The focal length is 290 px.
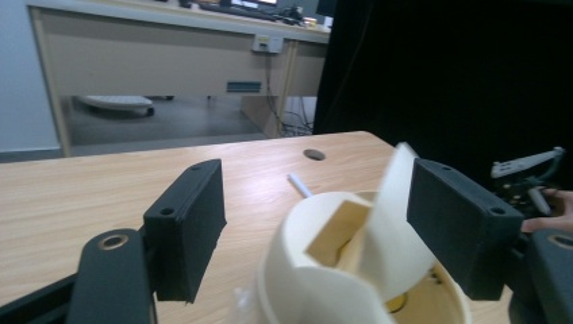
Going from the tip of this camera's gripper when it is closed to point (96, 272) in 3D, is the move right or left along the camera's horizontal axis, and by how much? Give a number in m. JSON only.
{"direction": "left", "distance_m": 0.045}

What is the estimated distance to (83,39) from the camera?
1.21m

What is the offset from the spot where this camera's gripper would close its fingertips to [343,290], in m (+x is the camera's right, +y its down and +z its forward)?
(0.017, 0.054, 0.025)

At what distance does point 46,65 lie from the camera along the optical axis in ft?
3.89

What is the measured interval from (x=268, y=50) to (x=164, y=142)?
2.616ft

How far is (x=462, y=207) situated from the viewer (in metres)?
0.08

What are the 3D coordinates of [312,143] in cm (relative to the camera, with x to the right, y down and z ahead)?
(6.0, -4.3, 68.3)

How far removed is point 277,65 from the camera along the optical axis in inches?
67.67

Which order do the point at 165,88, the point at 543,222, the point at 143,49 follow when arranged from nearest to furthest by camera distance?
the point at 543,222, the point at 143,49, the point at 165,88

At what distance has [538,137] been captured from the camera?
1.07 meters

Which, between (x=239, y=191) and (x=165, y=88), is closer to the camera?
(x=239, y=191)

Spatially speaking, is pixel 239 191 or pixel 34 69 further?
pixel 34 69

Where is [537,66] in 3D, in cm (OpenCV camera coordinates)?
(89.3, -34.1, 103.9)

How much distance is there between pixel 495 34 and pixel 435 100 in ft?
1.12

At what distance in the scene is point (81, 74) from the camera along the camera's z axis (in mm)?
1278

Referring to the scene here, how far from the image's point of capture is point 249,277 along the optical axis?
339 mm

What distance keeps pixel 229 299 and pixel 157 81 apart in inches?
54.61

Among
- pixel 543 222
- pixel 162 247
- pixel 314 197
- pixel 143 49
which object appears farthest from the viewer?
pixel 143 49

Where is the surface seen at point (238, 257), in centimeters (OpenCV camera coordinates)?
(-6.0, 11.7, 36.1)

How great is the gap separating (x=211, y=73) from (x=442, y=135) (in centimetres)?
120.1

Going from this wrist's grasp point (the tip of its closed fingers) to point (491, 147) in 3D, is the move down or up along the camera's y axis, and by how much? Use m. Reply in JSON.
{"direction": "up", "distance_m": 0.067}

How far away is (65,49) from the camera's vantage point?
120.3cm

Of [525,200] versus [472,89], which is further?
[472,89]

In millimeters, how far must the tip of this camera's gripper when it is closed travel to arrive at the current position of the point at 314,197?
98

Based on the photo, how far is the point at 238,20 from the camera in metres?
1.50

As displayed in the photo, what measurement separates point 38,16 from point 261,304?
146.1cm

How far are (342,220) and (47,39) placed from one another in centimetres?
146.1
